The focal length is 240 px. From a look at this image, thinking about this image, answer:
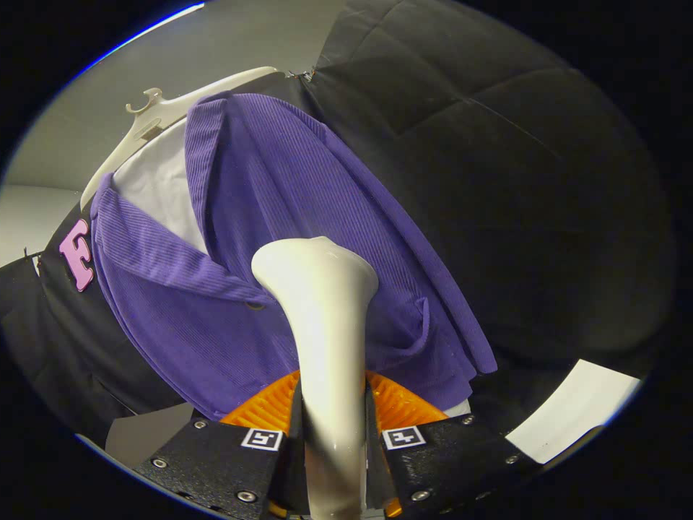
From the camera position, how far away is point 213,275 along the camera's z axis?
0.145m

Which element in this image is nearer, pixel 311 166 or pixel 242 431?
pixel 242 431

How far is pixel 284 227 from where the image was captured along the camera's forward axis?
0.494 feet

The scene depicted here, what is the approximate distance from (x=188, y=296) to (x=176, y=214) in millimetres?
75

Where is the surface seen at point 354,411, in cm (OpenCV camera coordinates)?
(0.5, 8.2, 9.1)

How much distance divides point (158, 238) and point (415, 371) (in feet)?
0.773

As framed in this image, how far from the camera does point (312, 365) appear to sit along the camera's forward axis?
0.100 metres

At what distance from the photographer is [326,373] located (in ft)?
0.319

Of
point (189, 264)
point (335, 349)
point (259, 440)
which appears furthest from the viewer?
point (189, 264)

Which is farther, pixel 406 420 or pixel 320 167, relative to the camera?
pixel 320 167

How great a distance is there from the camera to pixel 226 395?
0.515 feet

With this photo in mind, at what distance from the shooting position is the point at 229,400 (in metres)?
0.158

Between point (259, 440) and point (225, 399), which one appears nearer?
point (259, 440)

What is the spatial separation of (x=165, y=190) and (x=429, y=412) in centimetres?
25.0

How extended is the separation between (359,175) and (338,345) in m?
0.122

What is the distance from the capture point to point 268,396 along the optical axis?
9.4cm

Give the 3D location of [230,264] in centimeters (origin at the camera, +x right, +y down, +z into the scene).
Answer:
(-8.0, 0.3, 15.1)

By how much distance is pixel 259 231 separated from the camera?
15.2 cm

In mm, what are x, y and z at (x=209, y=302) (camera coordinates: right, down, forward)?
(-102, 36, 154)

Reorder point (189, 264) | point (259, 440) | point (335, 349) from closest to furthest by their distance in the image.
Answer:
point (259, 440)
point (335, 349)
point (189, 264)

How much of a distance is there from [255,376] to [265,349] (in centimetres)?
3.1

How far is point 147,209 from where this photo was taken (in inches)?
5.76

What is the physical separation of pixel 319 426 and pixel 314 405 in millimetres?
13
